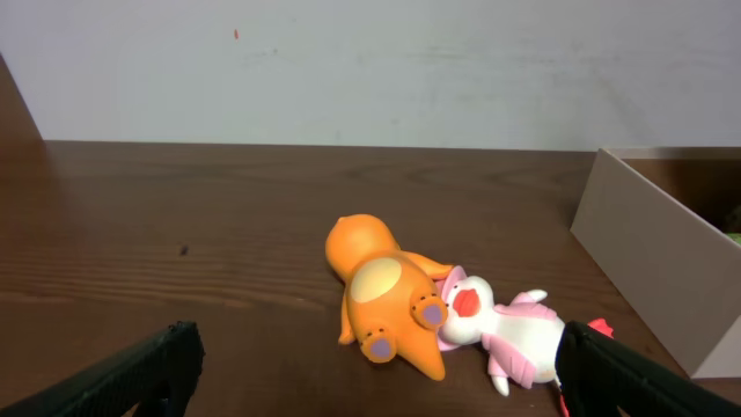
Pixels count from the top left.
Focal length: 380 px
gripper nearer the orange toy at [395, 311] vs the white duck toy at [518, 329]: orange toy
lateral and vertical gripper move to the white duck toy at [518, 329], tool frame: right by 0.099 m, then down by 0.115 m
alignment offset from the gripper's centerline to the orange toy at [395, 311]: right by 0.014 m, then down by 0.095 m
